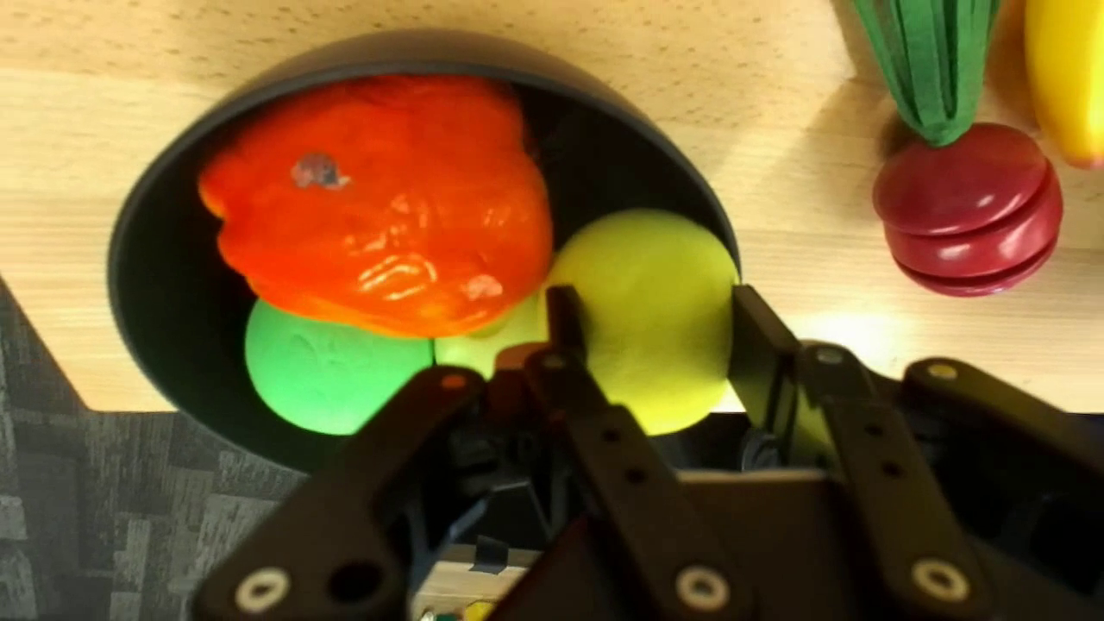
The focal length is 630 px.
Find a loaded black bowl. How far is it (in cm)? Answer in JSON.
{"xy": [615, 169], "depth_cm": 20.8}
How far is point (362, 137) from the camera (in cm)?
14.1
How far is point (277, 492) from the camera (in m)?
1.981
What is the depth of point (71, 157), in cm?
19.8
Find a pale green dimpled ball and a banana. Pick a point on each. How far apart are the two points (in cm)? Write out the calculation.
Pale green dimpled ball: at (649, 270), depth ≈ 15.4 cm
Banana: at (1052, 37), depth ≈ 17.4 cm
Offset in the image plane ≈ 13.1 cm
Depth offset = 17.4 - 15.4 = 2.0 cm
Straight-line distance = √(offset in the image plane² + depth offset²) = √(13.1² + 2.0²) = 13.3 cm
